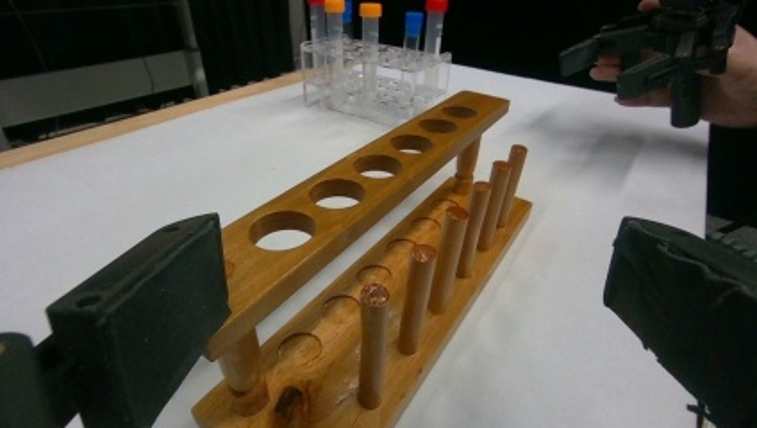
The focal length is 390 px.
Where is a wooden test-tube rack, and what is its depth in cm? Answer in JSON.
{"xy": [288, 387], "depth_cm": 15.8}
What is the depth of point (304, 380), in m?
0.161
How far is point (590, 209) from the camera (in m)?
0.309
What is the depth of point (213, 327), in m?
0.078
